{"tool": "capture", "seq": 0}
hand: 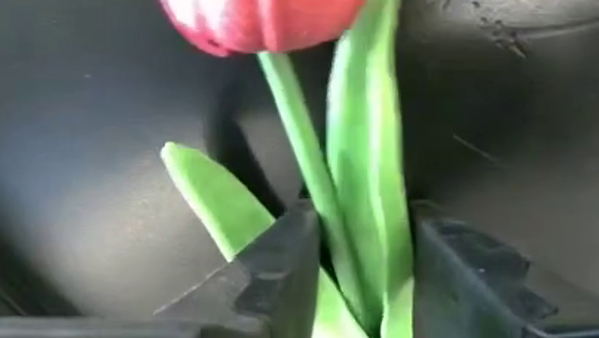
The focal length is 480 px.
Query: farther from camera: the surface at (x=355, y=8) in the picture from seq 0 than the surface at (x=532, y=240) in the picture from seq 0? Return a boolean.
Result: false
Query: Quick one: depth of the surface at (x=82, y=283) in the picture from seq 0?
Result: 13.0 centimetres
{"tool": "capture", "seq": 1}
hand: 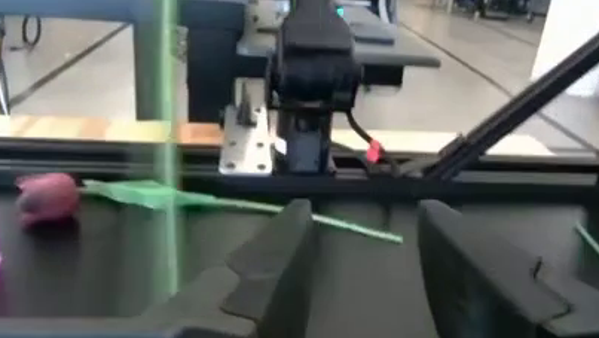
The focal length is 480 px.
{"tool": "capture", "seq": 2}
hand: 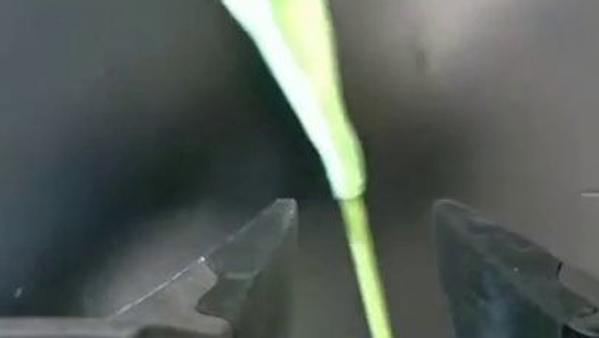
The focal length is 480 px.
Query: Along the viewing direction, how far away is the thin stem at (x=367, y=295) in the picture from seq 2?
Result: 13.4 centimetres
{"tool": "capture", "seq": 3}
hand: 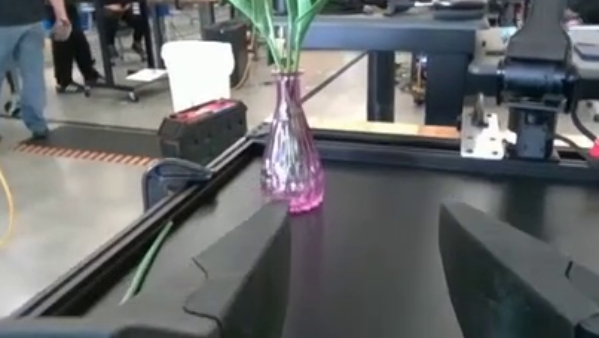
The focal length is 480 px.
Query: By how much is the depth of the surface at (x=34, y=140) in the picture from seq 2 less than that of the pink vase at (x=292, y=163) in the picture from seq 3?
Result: 37.3 centimetres
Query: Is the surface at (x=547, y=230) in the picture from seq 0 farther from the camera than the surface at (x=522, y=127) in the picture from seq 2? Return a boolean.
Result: false
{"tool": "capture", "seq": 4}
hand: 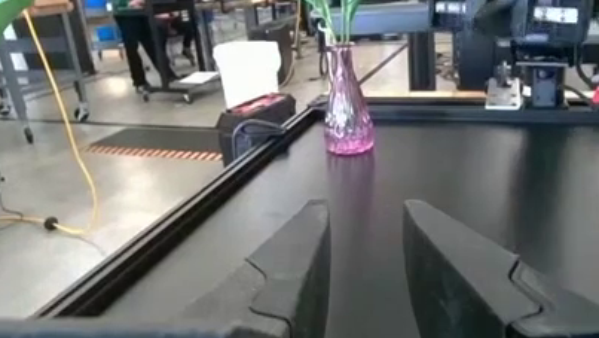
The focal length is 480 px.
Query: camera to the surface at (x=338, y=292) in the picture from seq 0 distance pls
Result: 10.1 centimetres
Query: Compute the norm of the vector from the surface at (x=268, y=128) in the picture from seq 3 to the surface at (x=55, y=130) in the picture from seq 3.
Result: 319.9 centimetres
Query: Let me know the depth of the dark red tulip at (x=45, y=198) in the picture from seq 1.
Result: 38.6 centimetres
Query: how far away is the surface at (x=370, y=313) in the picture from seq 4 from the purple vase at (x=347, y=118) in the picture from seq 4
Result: 31.9 centimetres
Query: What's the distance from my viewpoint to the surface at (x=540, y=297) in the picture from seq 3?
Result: 6.5 centimetres
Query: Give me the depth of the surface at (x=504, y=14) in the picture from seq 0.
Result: 8.4 centimetres
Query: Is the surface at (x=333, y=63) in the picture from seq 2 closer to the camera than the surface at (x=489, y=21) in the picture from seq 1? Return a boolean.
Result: true
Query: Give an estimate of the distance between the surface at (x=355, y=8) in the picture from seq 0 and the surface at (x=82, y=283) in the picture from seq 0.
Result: 10.3 centimetres
